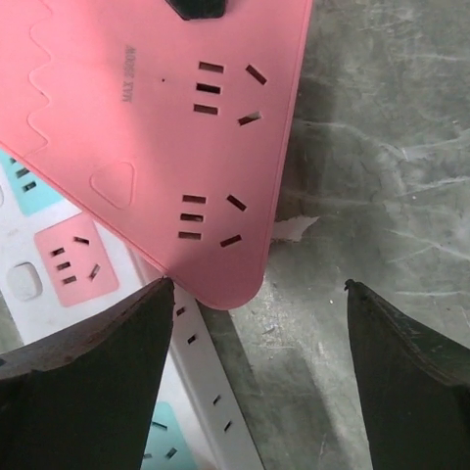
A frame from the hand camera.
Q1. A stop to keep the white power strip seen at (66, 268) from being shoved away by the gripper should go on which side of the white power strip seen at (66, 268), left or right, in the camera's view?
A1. Left.

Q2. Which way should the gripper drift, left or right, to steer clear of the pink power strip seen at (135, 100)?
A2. Right.

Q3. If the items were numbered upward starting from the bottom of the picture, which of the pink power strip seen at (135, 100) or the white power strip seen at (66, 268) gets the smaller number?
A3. The white power strip.

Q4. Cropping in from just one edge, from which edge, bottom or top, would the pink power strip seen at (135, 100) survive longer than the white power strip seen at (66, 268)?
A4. Bottom.

